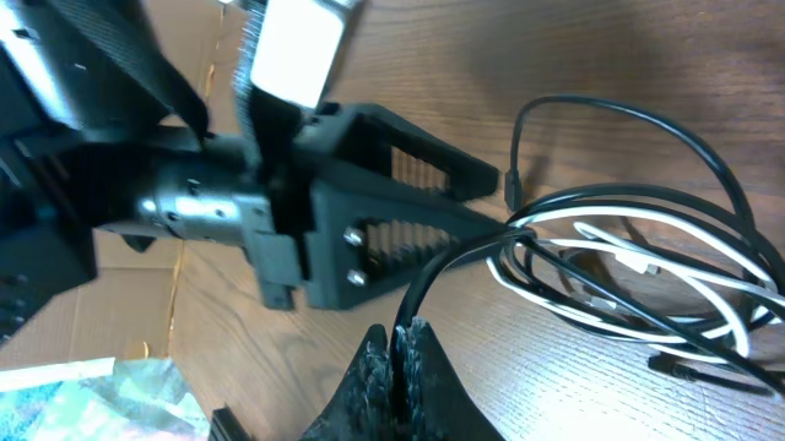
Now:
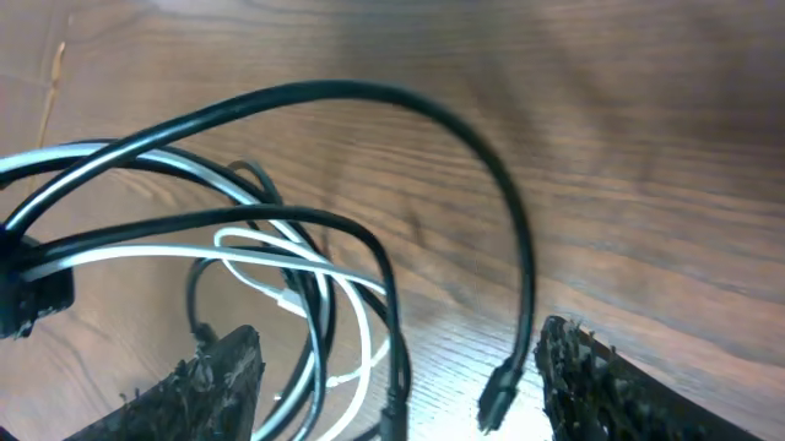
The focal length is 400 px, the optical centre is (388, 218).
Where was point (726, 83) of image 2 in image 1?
out of view
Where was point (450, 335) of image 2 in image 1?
hidden
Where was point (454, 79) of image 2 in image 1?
[575, 48]
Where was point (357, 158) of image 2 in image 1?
[481, 131]
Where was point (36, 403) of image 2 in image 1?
[207, 357]
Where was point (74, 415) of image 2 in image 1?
[238, 366]
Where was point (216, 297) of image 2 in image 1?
hidden
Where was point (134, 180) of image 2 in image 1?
hidden
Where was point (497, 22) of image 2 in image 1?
out of view
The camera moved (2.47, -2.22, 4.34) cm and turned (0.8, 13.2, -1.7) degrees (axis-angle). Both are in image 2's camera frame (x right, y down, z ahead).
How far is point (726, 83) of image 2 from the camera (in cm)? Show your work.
Match in image 1: out of view, so can't triangulate
Depth: about 18.2 cm
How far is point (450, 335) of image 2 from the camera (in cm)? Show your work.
Match in image 1: hidden, so can't triangulate
Depth: about 24.2 cm
